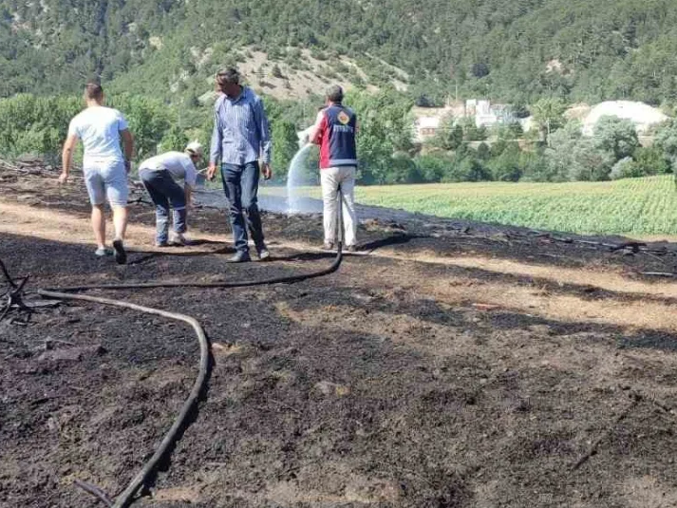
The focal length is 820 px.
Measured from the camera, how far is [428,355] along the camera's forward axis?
5.34 meters

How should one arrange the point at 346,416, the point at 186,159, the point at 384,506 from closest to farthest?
the point at 384,506 < the point at 346,416 < the point at 186,159

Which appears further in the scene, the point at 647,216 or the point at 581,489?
the point at 647,216

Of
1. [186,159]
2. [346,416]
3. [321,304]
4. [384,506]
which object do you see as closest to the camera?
[384,506]

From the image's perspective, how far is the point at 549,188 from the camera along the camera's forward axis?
55.1 meters

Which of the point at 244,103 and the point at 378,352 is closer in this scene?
the point at 378,352

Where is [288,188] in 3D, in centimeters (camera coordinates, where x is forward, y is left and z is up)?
(1347, 83, 108)

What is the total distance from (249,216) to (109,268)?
1506 mm

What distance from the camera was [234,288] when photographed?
23.0 ft

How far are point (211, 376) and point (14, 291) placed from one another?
2232 millimetres

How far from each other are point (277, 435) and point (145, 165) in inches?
227

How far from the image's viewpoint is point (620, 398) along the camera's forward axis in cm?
467

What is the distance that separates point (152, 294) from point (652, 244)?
819cm

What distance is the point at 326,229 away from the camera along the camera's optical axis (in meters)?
9.28

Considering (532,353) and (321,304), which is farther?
(321,304)

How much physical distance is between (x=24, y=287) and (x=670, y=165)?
59.9 meters

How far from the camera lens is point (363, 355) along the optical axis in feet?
17.3

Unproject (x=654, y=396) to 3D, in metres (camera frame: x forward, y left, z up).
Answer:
(4.72, -1.78, -0.80)

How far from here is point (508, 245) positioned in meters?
10.2

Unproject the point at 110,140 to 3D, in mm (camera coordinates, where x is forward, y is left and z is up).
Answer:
(7892, 2234, 1118)

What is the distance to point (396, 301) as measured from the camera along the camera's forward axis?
22.1 ft

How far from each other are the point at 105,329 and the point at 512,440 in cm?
300

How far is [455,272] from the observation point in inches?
316
